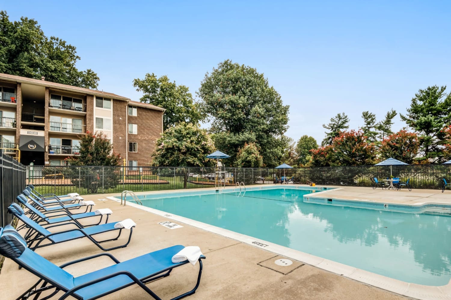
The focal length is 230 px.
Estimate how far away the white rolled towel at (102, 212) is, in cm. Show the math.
Opposite edges: (94, 212), (112, 211)
Real span: about 38.1 cm
Span in pixels = sqrt((112 - 94)^2 + (212 - 211)^2) = 18 px
Depth = focal length * real span / span in pixels = 230 * 38.1 / 18 = 486.8 cm
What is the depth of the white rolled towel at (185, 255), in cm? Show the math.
Opposite edges: (173, 255), (199, 258)
Real span: about 27.4 cm
Span in pixels = sqrt((199 - 173)^2 + (258 - 255)^2) = 26 px
Depth = focal length * real span / span in pixels = 230 * 27.4 / 26 = 242.4 cm
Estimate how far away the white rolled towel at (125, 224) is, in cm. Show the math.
Opposite edges: (115, 228), (133, 220)
Real span: about 32.6 cm
Span in pixels = sqrt((133 - 115)^2 + (228 - 220)^2) = 20 px
Depth = focal length * real span / span in pixels = 230 * 32.6 / 20 = 374.9 cm
